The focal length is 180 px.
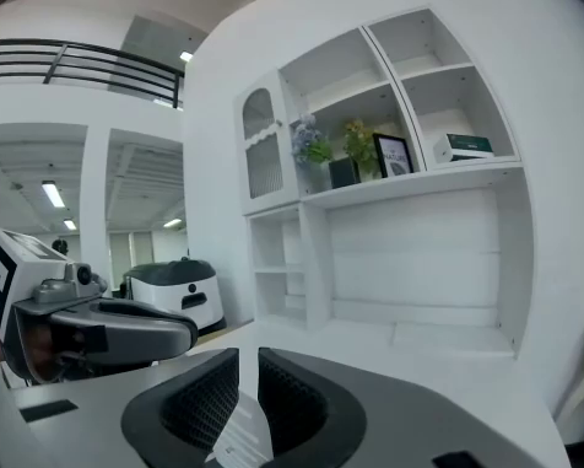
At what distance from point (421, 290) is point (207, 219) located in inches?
57.77

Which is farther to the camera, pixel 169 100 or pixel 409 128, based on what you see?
pixel 169 100

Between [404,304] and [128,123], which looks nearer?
[404,304]

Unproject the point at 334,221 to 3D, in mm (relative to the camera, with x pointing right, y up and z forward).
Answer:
(198, 58, 877)

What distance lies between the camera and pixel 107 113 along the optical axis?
1.074m

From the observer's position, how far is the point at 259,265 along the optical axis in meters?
0.846

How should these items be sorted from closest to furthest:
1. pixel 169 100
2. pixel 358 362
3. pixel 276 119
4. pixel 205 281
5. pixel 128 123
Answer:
1. pixel 358 362
2. pixel 276 119
3. pixel 205 281
4. pixel 128 123
5. pixel 169 100

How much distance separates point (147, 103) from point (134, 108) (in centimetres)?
17.6

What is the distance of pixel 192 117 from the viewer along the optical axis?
1.643 metres

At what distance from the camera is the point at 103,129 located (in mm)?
1059

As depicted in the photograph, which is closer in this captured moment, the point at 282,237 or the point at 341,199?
the point at 341,199

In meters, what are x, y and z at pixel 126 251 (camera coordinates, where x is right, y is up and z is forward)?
(-5.296, -0.447, 4.529)

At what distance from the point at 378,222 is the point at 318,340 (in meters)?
0.528

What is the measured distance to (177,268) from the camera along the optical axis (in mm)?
879

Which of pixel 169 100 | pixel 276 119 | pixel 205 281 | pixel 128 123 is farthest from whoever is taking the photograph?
pixel 169 100

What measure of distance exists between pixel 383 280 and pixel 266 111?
0.887 metres

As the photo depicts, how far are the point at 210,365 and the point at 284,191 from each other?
679 millimetres

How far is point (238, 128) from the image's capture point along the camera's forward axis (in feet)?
2.808

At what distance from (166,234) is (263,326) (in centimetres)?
591.8

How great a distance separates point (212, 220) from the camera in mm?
1379

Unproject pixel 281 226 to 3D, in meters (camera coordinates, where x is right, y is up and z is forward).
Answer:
(-0.056, 0.041, 1.018)

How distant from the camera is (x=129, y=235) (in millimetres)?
4624

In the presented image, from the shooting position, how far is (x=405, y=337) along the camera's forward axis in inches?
22.63
